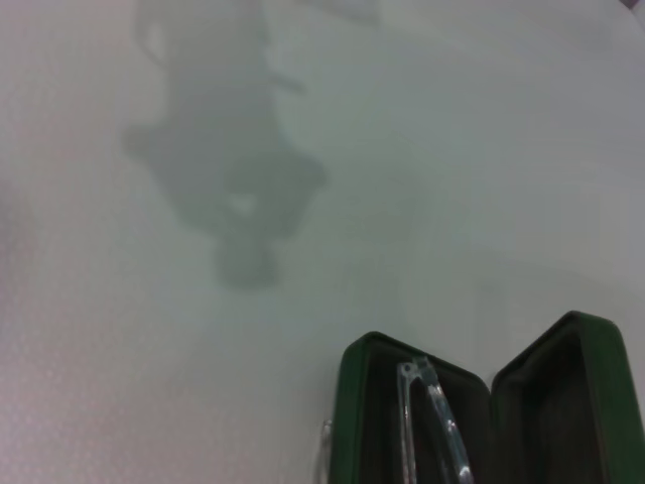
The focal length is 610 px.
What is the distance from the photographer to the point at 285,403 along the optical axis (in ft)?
0.767

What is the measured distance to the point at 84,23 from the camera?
28.8 cm

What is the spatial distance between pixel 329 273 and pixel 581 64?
0.327 meters

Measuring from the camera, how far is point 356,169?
1.040ft

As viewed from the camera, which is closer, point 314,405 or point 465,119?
point 314,405

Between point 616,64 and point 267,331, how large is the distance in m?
0.419

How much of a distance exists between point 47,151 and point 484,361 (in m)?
0.210

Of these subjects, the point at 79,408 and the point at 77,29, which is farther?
the point at 77,29

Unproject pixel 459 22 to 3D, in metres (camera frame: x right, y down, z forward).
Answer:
(0.092, -0.157, 0.437)

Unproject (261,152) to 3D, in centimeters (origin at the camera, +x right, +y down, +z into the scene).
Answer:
(-3.3, -4.4, 29.4)

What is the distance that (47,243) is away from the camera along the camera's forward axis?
0.226 metres

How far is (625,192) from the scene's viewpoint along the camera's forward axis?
412mm

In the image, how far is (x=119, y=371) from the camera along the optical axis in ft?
0.698

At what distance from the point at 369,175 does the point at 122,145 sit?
12.3 cm

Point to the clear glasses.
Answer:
(430, 422)

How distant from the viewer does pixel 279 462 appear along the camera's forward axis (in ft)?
0.726

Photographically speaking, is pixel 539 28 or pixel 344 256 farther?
pixel 539 28

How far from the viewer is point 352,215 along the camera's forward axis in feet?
0.982
